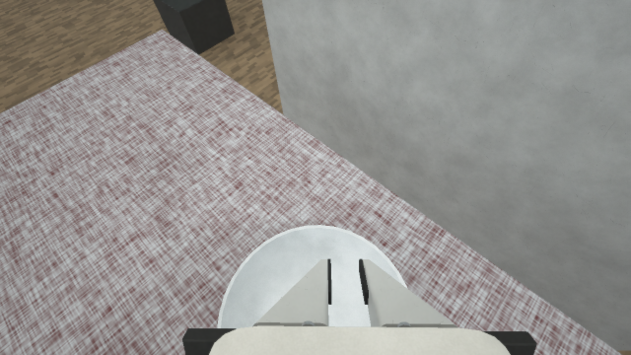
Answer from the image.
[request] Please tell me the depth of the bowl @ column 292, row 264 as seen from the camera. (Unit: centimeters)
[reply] Looking through the camera, the bowl @ column 292, row 264 is about 29.2 cm away.
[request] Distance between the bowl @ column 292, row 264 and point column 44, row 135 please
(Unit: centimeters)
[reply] A string stretched from the bowl @ column 292, row 264 to point column 44, row 135 would measure 40.8 cm.
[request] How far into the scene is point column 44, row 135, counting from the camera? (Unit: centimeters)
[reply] In this image, the depth of point column 44, row 135 is roughly 40.9 cm.
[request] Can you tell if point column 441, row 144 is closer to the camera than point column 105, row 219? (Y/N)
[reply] N.
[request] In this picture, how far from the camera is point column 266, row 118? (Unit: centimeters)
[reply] Point column 266, row 118 lies at roughly 41.0 cm from the camera.
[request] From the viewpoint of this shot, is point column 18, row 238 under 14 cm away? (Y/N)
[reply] N.
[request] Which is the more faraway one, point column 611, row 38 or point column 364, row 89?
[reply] Of point column 611, row 38 and point column 364, row 89, the one with the larger depth is point column 364, row 89.
